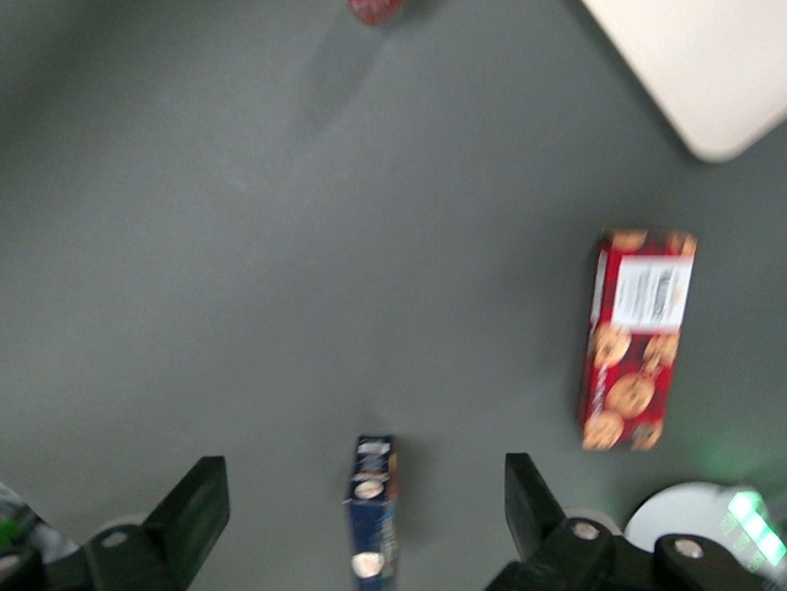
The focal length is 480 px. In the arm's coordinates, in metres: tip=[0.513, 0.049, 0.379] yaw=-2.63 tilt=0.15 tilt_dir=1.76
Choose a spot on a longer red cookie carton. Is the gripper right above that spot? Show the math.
Longer red cookie carton: pixel (637, 337)
Going straight down, the gripper lands at: (396, 262)
Error right in the image ≈ 0.215 m
Error up in the image ≈ -0.062 m
Image right, in the arm's axes = (cos(yaw), sin(yaw)) = (cos(-2.63), sin(-2.63)) = (-0.872, -0.490)
Image up, in the arm's axes = (-sin(yaw), cos(yaw)) = (0.490, -0.872)
Move = error right × image right + error up × image up = 0.215 × (-0.872, -0.490) + (-0.062) × (0.490, -0.872) = (-0.218, -0.051) m
Goal = tip + move = (0.513, 0.049) + (-0.218, -0.051) = (0.295, -0.002) m
Length of the move = √((-0.218)² + (-0.051)²) = 0.224 m
Lined up (within 0.02 m)? 0.224 ≥ 0.02, so no
